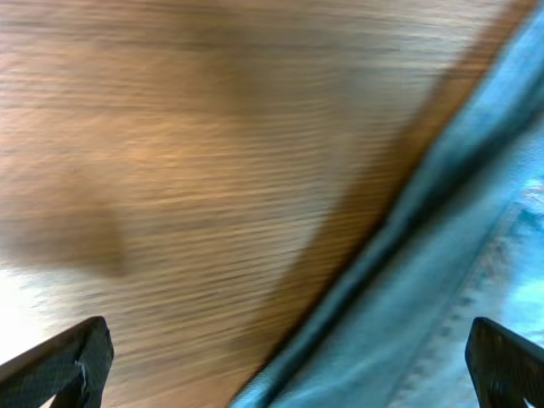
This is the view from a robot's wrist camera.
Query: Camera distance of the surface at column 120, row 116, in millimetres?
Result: It's 93 millimetres away.
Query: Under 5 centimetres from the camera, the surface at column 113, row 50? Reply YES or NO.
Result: NO
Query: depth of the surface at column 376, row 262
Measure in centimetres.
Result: That's 14.9 centimetres.
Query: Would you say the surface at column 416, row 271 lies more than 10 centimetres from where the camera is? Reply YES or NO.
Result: YES
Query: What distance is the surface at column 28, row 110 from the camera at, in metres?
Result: Its depth is about 0.085 metres.
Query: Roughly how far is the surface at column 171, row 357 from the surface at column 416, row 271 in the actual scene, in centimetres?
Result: They're about 9.9 centimetres apart.
